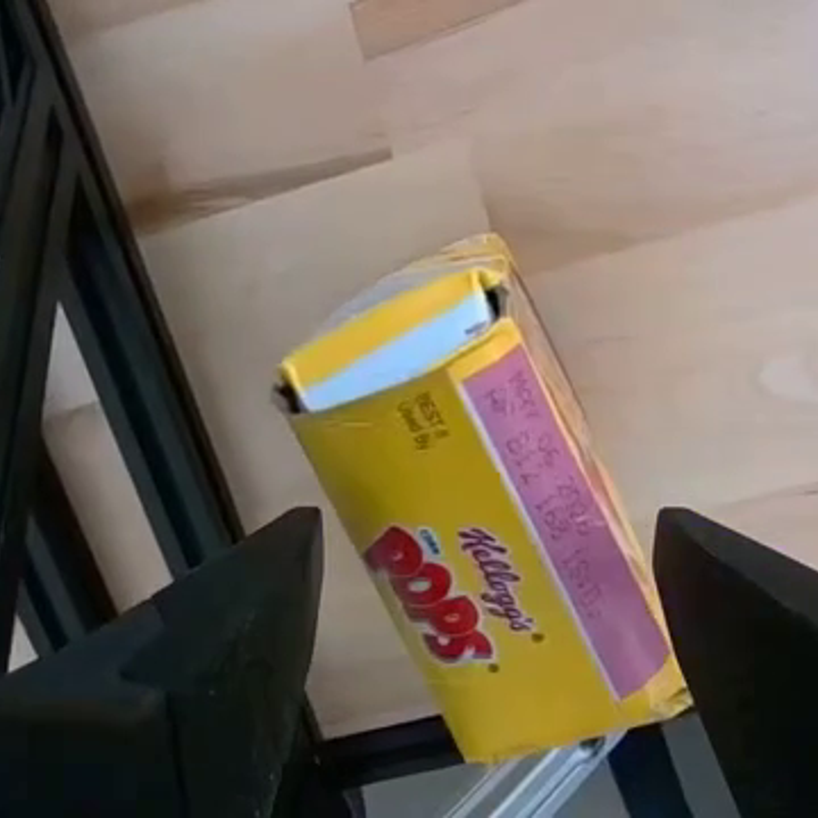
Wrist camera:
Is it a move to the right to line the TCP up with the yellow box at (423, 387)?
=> no
